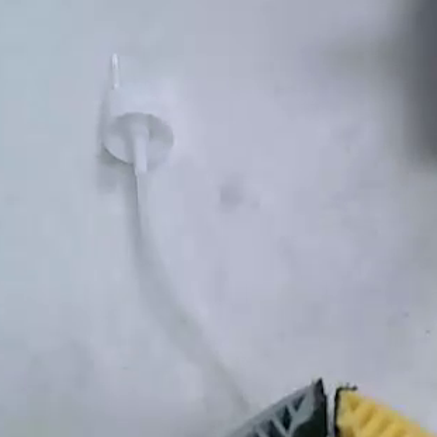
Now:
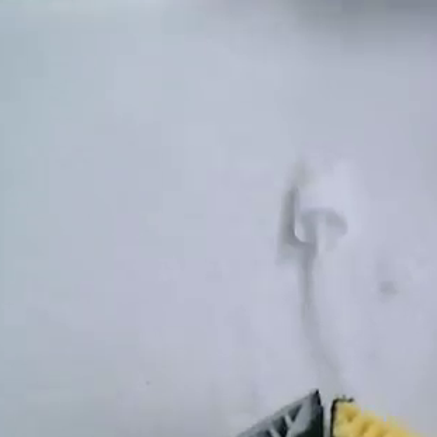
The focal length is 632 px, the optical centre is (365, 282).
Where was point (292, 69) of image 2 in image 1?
out of view
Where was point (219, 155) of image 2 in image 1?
[12, 75]
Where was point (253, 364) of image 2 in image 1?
[77, 317]
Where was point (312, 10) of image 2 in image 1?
out of view
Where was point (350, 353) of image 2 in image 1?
[195, 283]
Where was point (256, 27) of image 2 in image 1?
out of view
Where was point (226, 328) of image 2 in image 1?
[40, 279]
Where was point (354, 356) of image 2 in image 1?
[200, 285]
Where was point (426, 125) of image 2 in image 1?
[257, 3]
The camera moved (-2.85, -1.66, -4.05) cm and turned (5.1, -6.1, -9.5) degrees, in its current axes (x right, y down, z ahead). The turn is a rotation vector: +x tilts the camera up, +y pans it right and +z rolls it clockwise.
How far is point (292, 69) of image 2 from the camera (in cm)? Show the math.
Match in image 1: out of view, so can't triangulate
Depth ≈ 35.4 cm
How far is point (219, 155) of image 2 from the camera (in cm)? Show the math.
Match in image 1: (12, 75)
Lens distortion: small
Without the rotation = (12, 75) rotated by (-5.1, 6.1, 9.5) degrees = (134, 98)
Disparity in x = 134 - 219 = -85 px
Pixels from centre = 134 - 365 = -231 px
Depth = (focal length · move right - pixels from centre · move ahead) / disparity = (632 · (-2.85) - (-231) · (-4.05)) / (-85) = (-1801.2 - 935.55) / (-85) = -2736.75 / (-85) = 32.2 cm
